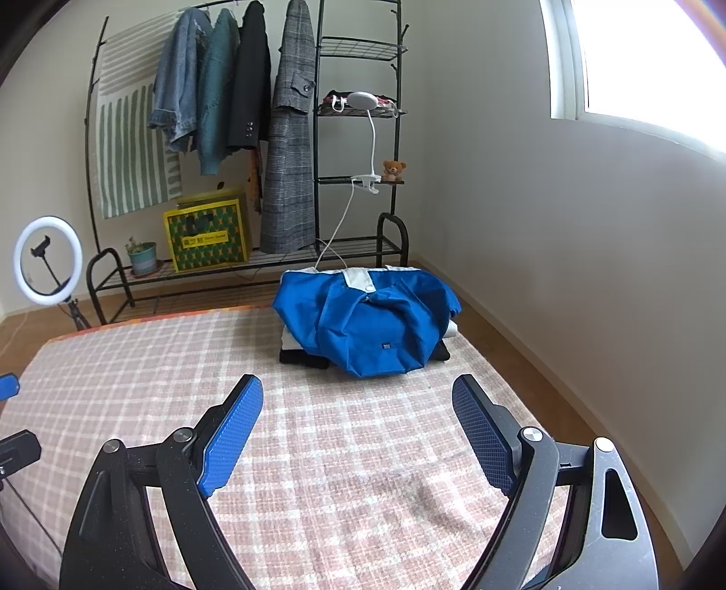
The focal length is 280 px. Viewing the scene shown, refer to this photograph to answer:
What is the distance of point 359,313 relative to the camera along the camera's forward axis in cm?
45.3

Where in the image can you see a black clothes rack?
(317, 136)

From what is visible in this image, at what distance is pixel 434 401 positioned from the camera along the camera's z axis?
0.38m

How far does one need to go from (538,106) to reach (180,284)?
6.053 ft

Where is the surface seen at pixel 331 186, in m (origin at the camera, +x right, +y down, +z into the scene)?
(-0.137, -0.598, 1.374)

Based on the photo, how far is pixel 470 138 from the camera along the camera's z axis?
3.398 feet

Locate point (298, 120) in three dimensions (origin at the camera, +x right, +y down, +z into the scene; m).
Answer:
(-0.190, -0.580, 0.748)

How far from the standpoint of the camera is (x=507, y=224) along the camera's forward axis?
95.3cm

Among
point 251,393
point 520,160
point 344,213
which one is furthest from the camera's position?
point 344,213

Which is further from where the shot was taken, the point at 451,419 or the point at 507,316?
the point at 507,316

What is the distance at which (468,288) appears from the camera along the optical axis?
127.4 centimetres

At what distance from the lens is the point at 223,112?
2.061 feet

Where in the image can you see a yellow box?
[207,236]

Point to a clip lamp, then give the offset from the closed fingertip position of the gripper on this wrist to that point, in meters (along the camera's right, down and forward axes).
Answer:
(363,102), offset (0.014, -0.636, 0.562)

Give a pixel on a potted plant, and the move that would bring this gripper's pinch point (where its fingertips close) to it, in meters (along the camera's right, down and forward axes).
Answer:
[141, 256], offset (-0.909, -0.223, 0.774)

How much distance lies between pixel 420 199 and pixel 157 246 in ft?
4.93

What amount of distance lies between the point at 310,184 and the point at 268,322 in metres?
0.59

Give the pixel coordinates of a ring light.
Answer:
(47,261)

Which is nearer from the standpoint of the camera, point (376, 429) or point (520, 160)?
point (376, 429)

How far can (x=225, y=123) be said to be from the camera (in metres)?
0.65

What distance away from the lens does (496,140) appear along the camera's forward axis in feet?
2.92

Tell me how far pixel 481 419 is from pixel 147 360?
1.848ft
